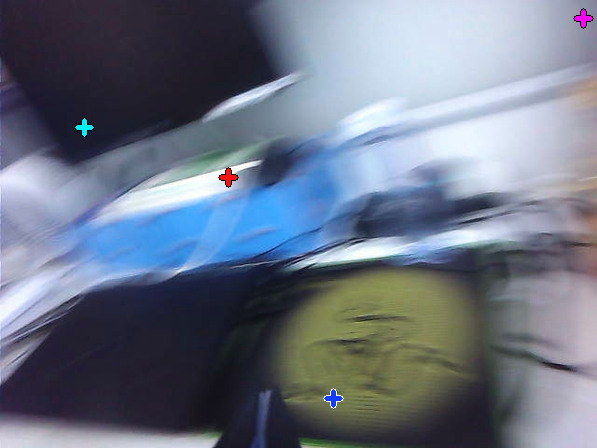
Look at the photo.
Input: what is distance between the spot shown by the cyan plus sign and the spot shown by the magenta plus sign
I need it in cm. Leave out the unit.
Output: 78.2
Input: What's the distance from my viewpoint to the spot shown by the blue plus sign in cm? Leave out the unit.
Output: 37.2
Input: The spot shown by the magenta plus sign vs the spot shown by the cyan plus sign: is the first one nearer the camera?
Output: yes
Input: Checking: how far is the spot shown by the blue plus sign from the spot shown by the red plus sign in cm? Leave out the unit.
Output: 36.3
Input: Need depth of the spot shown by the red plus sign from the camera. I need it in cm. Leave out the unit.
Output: 62.6
